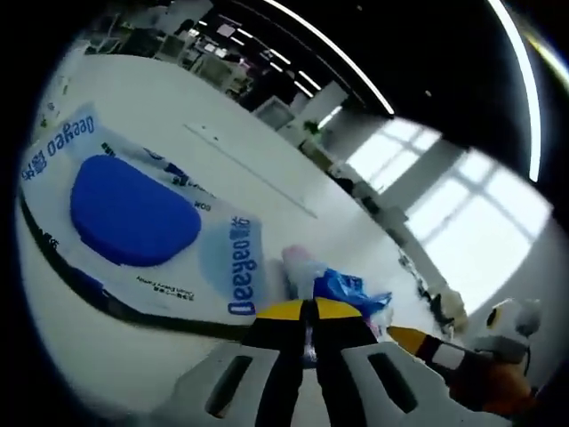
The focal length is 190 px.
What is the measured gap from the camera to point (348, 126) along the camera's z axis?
201.45 inches

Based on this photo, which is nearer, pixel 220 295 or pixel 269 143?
pixel 220 295

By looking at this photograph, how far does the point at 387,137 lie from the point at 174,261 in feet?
14.645

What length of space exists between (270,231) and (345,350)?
6.51 inches

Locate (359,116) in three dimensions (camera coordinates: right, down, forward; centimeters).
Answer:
(170.0, -309.4, 494.7)

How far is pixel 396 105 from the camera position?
11.534 ft

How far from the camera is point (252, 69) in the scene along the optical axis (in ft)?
7.286

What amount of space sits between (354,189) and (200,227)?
2.894m

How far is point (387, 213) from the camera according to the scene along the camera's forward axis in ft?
6.789

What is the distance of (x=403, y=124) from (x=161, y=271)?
15.181 feet

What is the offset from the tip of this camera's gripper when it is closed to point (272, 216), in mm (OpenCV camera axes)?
(-37, -54, 116)

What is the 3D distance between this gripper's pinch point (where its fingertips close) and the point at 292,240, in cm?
11.4

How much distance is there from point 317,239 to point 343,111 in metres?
6.461

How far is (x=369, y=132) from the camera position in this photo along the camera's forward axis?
4.241 meters

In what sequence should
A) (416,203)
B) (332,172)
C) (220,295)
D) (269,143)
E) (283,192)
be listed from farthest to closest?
(332,172), (416,203), (269,143), (283,192), (220,295)

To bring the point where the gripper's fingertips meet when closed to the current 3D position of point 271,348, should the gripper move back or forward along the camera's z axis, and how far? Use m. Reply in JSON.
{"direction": "back", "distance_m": 0.060}

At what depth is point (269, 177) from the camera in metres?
0.332

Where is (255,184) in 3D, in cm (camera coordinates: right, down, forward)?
(-7.0, -5.1, 26.8)

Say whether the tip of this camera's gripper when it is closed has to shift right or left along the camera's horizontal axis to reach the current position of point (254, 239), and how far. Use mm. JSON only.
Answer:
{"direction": "left", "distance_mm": 34}

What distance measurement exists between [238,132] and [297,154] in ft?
1.302

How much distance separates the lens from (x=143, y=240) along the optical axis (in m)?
0.077

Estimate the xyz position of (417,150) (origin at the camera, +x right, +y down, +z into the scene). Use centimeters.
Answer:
(208.2, -125.1, 283.9)

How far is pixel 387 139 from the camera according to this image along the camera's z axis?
11.874 feet

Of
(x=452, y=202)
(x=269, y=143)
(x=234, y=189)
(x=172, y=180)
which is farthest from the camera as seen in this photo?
(x=452, y=202)

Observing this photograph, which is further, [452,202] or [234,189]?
[452,202]

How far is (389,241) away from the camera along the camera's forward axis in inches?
41.84
